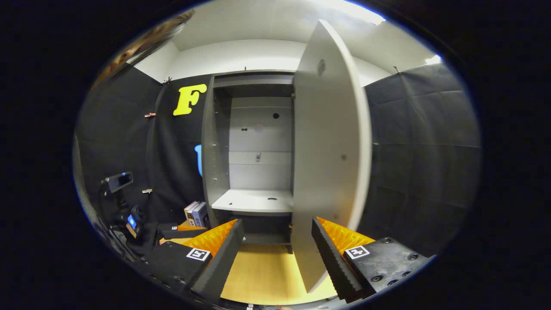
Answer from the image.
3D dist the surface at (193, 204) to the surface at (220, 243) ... 27.0 in.
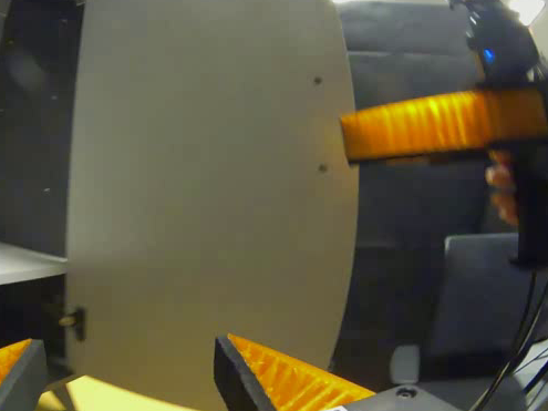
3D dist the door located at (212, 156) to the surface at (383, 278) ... 46.2 in.
